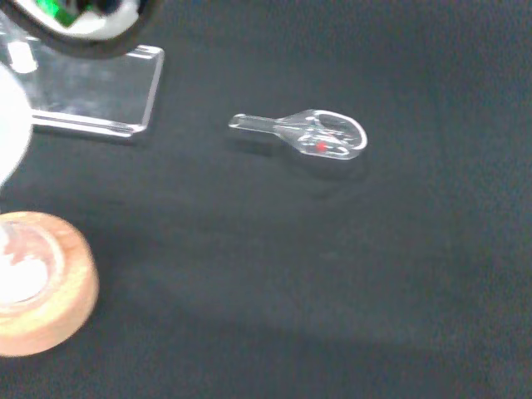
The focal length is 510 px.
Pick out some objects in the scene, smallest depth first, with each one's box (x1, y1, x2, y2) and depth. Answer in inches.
round wooden base: [0, 212, 99, 357], 10.6 in
clear plastic tray: [0, 18, 165, 140], 16.0 in
clear plastic scoop: [229, 110, 367, 160], 16.1 in

